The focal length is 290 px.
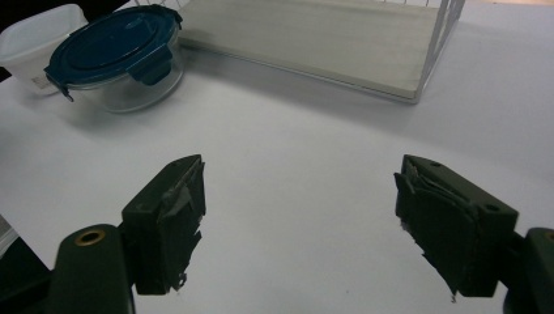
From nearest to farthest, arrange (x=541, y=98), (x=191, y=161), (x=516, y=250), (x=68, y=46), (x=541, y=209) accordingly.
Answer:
(x=516, y=250) < (x=191, y=161) < (x=541, y=209) < (x=541, y=98) < (x=68, y=46)

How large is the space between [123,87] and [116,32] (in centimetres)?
6.4

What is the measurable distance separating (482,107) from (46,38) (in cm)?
51.2

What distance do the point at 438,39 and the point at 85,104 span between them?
0.412 m

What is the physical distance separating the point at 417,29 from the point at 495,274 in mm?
324

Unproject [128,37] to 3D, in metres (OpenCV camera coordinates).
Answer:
(-0.165, -0.133, 0.314)

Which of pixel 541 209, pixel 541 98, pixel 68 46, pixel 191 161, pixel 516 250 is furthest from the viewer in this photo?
pixel 68 46

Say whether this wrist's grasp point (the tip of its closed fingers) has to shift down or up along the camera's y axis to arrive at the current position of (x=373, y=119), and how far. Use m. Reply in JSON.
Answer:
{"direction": "up", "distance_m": 0.042}

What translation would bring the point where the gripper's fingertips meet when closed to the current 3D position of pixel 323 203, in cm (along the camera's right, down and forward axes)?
(2.9, 3.1, 11.9)

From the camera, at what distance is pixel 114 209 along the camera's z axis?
262 millimetres

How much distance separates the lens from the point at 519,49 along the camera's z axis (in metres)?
0.293

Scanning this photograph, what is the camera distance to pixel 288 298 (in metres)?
0.193

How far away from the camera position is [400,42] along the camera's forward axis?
313 mm

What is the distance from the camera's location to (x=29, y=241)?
0.255 metres

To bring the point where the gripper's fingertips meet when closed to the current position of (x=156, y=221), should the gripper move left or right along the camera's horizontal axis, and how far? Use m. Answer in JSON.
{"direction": "left", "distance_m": 0.037}

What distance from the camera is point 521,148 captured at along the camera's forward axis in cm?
22.8

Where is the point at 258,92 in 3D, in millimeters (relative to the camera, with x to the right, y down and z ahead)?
(-21, -74, 326)

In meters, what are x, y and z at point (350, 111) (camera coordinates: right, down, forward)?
(0.074, -0.045, 0.285)

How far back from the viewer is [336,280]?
7.67 inches

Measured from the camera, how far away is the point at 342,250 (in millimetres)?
206

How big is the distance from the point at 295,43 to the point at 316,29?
3.9cm

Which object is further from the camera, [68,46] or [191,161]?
[68,46]

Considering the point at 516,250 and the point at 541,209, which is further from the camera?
the point at 541,209

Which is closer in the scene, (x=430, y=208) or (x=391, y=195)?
(x=430, y=208)

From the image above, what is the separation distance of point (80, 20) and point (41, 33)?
0.169ft

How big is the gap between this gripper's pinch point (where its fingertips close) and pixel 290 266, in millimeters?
119

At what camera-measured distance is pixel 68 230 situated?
10.04 inches
